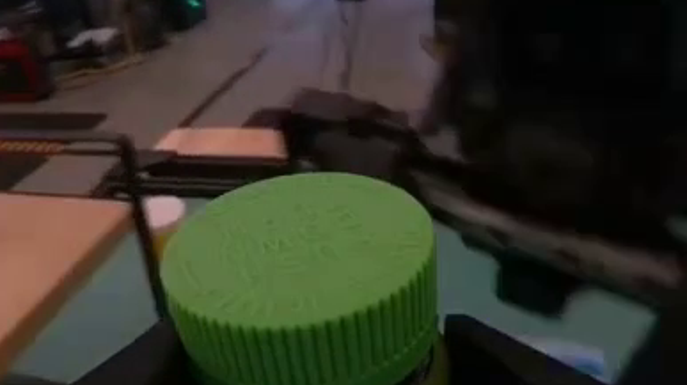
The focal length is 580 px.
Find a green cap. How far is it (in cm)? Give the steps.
Position in the image: (300, 265)
Endpoints: (170, 299), (436, 289)
Size in the image = √((436 − 170)² + (299 − 289)²) = 266 px
Physical size ≈ 3.7 cm
Distance = focal length × physical size ÷ size in the image = 580 × 3.7 ÷ 266 = 8.1 cm
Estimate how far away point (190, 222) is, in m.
0.094
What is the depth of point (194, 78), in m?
3.475
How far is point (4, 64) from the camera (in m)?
3.537
